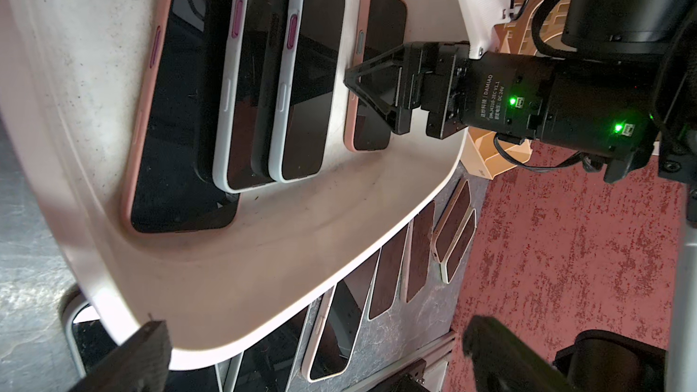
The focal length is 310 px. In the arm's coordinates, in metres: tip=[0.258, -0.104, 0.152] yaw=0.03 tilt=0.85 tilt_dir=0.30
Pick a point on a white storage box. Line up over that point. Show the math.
White storage box: pixel (69, 22)
Spot straight below the gripper: (154, 207)
Gap right in the picture: about -0.021 m
Gap up in the picture: about 0.092 m
Picture right, in the arm's axes = (cos(yaw), sin(yaw)) = (cos(0.03), sin(0.03)) = (1.000, 0.030)
Picture up, in the arm's axes = (-sin(yaw), cos(yaw)) = (-0.030, 1.000)
Move = gap right * picture right + gap up * picture up = -0.021 * (1.000, 0.030) + 0.092 * (-0.030, 1.000) = (-0.024, 0.091) m
Goal = tip + move = (0.258, -0.104) + (-0.024, 0.091) = (0.234, -0.013) m
Length of the move = sqrt((-0.024)^2 + 0.091^2) = 0.094 m
Already lined up (within 0.02 m)? 0.094 >= 0.02, so no
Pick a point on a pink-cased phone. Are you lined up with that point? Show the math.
Pink-cased phone: pixel (379, 37)
Spot straight below the gripper: (154, 207)
Gap right in the picture: about 0.226 m
Gap up in the picture: about 0.097 m
Picture right, in the arm's axes = (cos(yaw), sin(yaw)) = (cos(0.03), sin(0.03)) = (1.000, 0.030)
Picture up, in the arm's axes = (-sin(yaw), cos(yaw)) = (-0.030, 1.000)
Move = gap right * picture right + gap up * picture up = 0.226 * (1.000, 0.030) + 0.097 * (-0.030, 1.000) = (0.223, 0.104) m
Goal = tip + move = (0.258, -0.104) + (0.223, 0.104) = (0.481, 0.000) m
Length of the move = sqrt(0.223^2 + 0.104^2) = 0.246 m
Lined up (within 0.02 m)? 0.246 >= 0.02, so no
